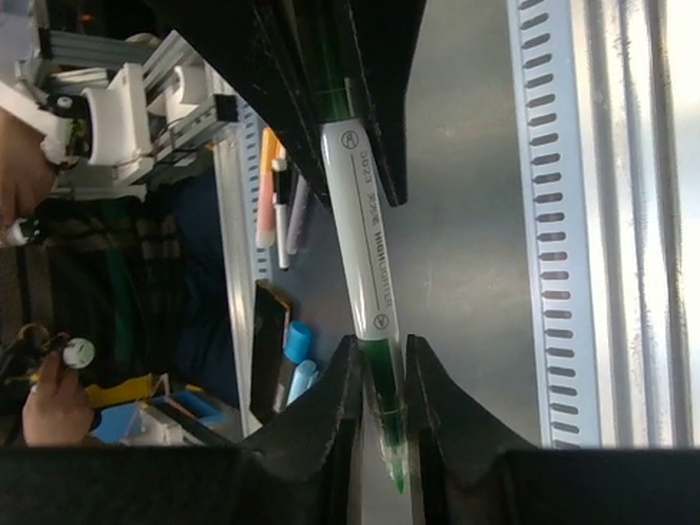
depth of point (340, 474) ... 7.3 centimetres
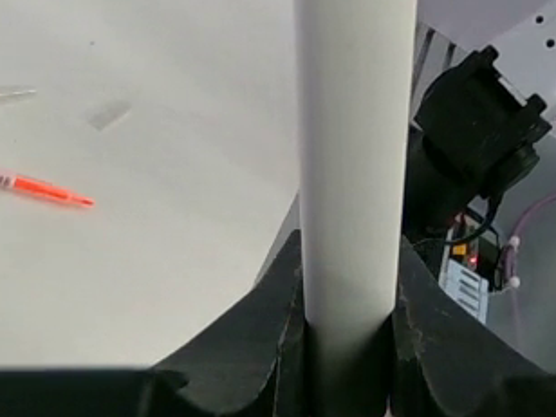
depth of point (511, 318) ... 54.5 centimetres
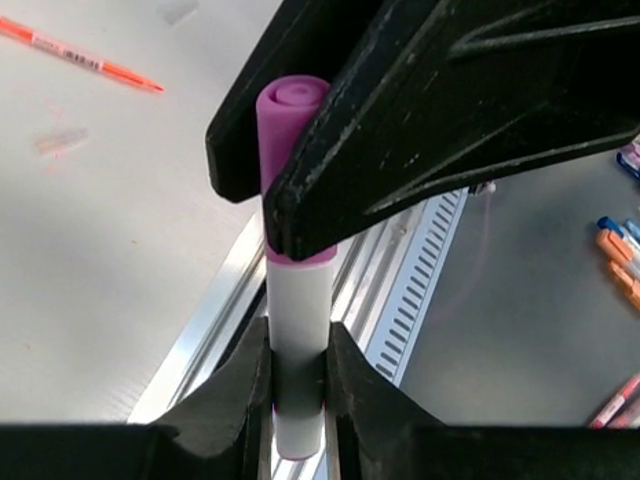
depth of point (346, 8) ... 8.2 centimetres
